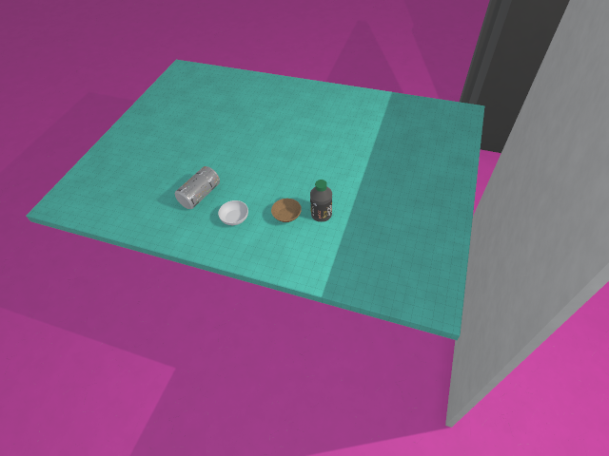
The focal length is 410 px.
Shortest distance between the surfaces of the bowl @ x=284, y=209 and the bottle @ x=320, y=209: 25 mm
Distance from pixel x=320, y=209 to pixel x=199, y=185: 346 mm
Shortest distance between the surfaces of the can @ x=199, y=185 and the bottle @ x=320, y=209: 283 mm
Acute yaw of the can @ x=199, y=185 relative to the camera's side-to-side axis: 57 degrees
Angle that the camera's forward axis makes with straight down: 38 degrees
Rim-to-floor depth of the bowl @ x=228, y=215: 23 mm
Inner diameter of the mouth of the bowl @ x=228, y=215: 79 mm
